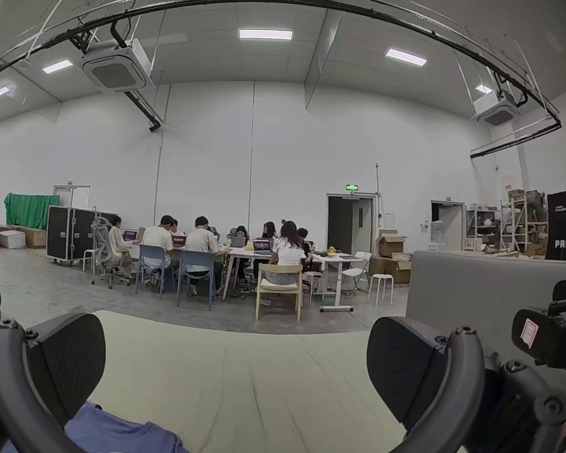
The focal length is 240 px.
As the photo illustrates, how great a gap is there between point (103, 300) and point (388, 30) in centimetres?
746.1

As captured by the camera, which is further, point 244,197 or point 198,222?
point 244,197

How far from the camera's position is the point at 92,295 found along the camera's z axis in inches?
99.85

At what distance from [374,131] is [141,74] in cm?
644.6

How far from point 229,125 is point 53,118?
668.8 centimetres

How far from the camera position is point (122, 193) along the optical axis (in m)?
5.547

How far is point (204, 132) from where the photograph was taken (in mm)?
5910

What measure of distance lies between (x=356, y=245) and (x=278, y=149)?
3.753 m

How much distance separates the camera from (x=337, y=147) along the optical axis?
6.456 m

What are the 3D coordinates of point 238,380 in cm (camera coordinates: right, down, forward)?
(-15.3, 63.3, 82.8)

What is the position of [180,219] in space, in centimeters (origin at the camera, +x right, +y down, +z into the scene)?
(-269.7, -15.3, 579.8)

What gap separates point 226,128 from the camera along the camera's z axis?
236.16 inches

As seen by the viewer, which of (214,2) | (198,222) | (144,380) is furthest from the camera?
(198,222)

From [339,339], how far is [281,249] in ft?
5.915

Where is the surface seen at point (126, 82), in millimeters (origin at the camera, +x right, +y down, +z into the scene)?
(-2385, -2258, 2638)

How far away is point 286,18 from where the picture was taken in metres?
3.694

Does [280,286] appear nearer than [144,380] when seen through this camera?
No

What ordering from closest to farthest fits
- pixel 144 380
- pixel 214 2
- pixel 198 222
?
1. pixel 144 380
2. pixel 214 2
3. pixel 198 222

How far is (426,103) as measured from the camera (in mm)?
6865

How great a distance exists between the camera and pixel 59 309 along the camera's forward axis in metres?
1.779

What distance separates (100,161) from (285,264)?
6446 mm

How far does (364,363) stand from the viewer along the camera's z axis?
998 millimetres

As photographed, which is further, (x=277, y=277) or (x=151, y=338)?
(x=277, y=277)
